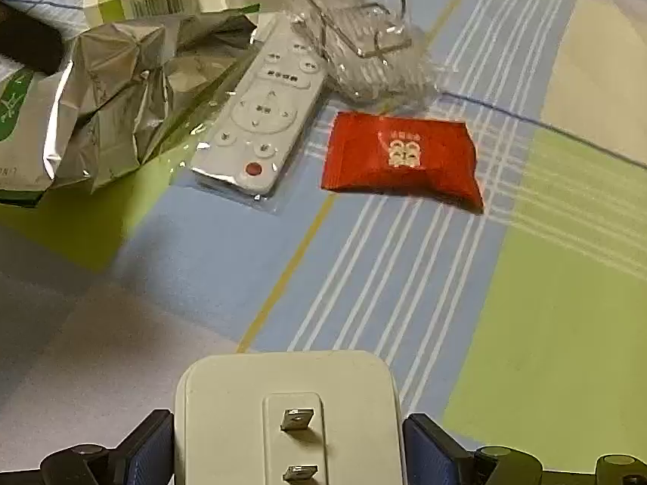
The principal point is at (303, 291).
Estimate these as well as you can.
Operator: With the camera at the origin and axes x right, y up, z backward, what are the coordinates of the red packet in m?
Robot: 0.039, 0.059, -0.236
